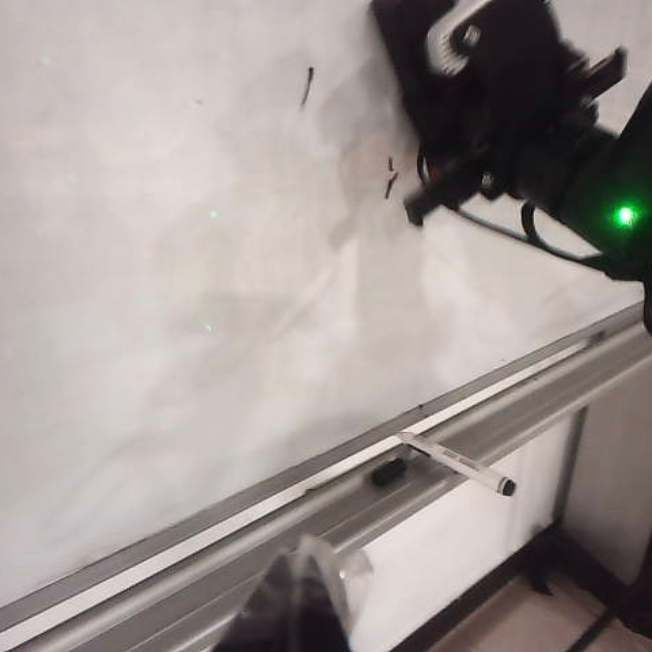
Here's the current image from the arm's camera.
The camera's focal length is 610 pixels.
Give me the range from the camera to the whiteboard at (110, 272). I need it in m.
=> 0.347
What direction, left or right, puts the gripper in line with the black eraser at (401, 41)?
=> right
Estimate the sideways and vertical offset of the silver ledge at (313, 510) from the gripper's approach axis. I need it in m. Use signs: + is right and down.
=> -0.026, 0.313
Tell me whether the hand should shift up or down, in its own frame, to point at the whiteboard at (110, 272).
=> down
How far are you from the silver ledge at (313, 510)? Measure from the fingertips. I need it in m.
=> 0.450
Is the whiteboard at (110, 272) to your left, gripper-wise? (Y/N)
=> Y
